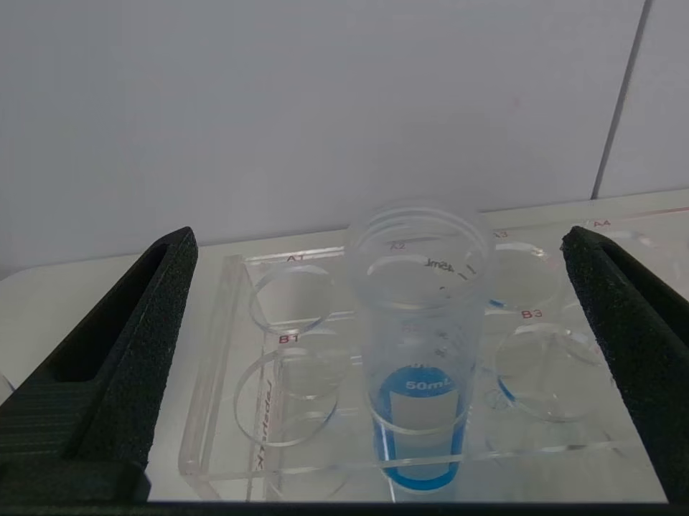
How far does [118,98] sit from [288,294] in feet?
0.441

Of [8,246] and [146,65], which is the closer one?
[146,65]

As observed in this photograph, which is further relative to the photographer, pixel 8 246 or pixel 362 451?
pixel 8 246

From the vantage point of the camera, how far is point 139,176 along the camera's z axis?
262mm

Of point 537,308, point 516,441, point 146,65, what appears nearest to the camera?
point 516,441

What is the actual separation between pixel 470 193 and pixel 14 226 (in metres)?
0.280

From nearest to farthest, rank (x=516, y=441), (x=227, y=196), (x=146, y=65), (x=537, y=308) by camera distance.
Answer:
(x=516, y=441) < (x=537, y=308) < (x=146, y=65) < (x=227, y=196)

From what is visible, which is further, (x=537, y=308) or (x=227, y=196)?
(x=227, y=196)

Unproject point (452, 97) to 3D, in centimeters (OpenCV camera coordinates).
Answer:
(5.5, -8.1, 23.3)

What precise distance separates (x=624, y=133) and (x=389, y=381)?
0.221 m

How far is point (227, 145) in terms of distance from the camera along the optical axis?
9.83 inches

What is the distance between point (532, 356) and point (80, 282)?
269mm

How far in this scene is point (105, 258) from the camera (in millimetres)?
307

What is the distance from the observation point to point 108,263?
11.94 inches

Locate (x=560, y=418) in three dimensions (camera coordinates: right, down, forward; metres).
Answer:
(0.075, 0.056, 0.161)

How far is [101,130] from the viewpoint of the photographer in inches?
9.50

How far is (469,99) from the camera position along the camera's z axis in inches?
9.20

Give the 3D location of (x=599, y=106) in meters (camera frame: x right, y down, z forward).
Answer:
(0.132, -0.078, 0.237)

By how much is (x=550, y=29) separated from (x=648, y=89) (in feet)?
0.214

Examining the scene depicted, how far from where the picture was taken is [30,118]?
23.5cm

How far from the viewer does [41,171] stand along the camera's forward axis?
25.7 centimetres

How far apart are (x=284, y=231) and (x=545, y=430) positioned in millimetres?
190

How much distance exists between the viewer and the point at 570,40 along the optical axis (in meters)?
0.214
